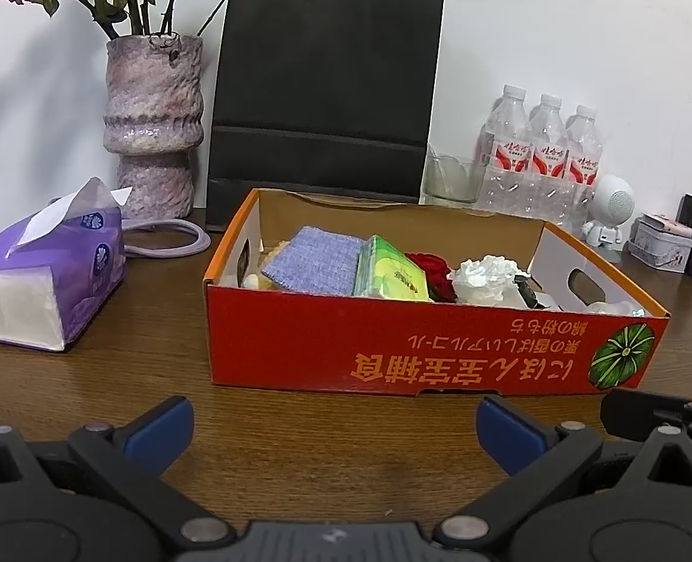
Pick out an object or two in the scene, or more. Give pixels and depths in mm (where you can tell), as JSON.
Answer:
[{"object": "purple tissue box", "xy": [41, 284], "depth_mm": 247}, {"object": "blue-grey cloth", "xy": [315, 263], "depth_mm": 295}, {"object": "black paper bag", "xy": [327, 93], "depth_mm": 486}, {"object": "green tissue pack", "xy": [393, 278], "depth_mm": 283}, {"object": "red flower", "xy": [432, 269]}, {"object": "red cardboard box", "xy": [435, 343], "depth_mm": 262}]

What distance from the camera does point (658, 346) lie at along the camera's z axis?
38.1 centimetres

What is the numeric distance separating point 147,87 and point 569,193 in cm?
59.8

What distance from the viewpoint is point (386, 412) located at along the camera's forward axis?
266mm

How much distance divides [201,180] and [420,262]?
386 millimetres

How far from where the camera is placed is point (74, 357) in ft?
0.89

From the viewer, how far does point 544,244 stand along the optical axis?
47.8 centimetres

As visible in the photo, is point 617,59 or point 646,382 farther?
point 617,59

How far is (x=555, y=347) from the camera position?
271mm

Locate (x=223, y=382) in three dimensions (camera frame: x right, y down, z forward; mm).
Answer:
(-78, 64, 270)

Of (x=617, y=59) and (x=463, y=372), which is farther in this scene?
(x=617, y=59)

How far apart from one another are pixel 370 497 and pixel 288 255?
0.525 feet

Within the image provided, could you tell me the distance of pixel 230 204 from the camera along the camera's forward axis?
0.52 meters

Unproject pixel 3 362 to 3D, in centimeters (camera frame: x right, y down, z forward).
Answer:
(-24.8, 5.8, 24.9)

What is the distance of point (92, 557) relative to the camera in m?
0.04

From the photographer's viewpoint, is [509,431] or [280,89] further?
[280,89]

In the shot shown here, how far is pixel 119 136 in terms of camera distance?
1.551 ft

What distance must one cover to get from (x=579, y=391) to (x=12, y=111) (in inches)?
33.73
